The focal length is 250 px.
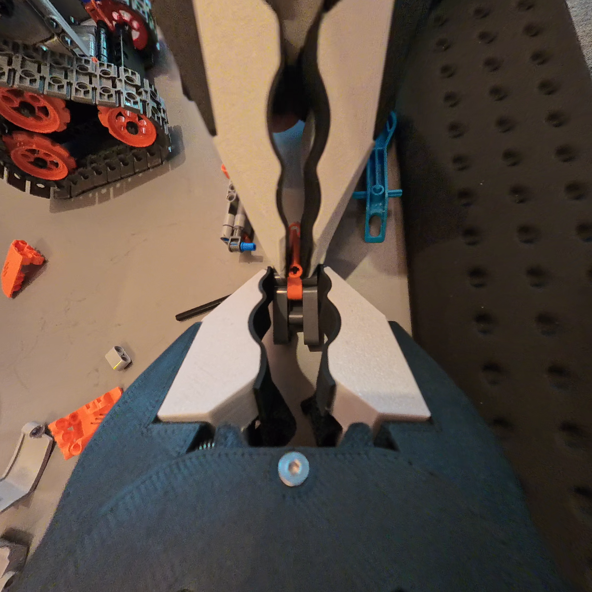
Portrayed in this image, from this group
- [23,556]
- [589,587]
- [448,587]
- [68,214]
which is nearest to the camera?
[448,587]

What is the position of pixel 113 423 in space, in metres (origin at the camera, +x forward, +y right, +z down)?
(0.061, -0.045, 0.031)

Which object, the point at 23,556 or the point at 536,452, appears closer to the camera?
the point at 536,452

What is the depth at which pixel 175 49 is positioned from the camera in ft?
0.25

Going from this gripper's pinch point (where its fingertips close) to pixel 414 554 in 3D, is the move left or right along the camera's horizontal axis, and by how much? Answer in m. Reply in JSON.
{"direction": "right", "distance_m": 0.019}

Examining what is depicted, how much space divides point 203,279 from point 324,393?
125 millimetres

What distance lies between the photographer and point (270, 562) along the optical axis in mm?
38

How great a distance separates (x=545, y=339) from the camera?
10.7 centimetres

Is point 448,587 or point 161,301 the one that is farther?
point 161,301

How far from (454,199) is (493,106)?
0.200 feet

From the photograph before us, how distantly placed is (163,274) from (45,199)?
14.8 cm

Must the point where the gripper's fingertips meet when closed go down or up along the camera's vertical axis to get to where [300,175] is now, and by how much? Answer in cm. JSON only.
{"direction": "up", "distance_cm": 7.0}

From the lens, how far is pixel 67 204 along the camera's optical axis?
8.25 inches

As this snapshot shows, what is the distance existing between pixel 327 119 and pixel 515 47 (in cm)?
14.7

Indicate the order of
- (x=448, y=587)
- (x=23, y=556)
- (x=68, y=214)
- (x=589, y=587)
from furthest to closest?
(x=68, y=214) → (x=23, y=556) → (x=589, y=587) → (x=448, y=587)

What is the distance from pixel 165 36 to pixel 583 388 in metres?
0.20

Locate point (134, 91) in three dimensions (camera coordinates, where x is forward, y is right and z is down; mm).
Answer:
(166, -108, -137)

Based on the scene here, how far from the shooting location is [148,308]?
0.561 feet

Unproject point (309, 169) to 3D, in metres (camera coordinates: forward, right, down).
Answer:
(0.102, 0.006, -0.052)

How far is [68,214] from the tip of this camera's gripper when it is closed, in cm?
20.4

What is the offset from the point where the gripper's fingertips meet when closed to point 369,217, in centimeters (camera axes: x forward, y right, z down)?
(-0.2, 4.5, -3.2)

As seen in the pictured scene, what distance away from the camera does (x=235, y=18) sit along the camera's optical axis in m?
0.08

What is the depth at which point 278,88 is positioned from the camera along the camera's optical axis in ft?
0.40

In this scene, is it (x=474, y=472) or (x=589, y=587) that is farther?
(x=589, y=587)

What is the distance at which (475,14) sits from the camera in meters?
0.15

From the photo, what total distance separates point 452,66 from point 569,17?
0.07m

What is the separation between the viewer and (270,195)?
0.325 ft
